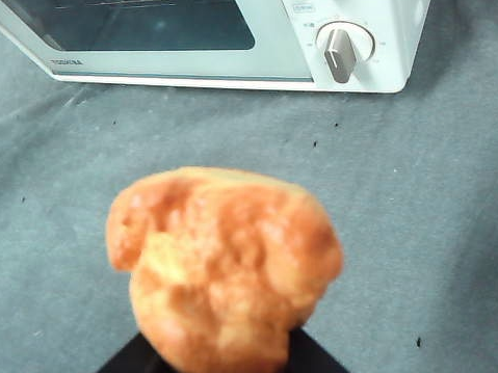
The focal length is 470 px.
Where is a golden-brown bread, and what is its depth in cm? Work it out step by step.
Pixel: (233, 252)
Edges: (111, 211), (307, 317)
Size in pixels = √((307 - 111)² + (317 - 211)²) = 223 px
Physical size ≈ 4.3 cm
Distance from the camera = focal length × physical size / size in pixels = 470 × 4.3 / 223 = 9.1 cm
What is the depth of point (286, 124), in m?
0.389
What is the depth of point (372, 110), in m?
0.361
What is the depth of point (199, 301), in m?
0.083
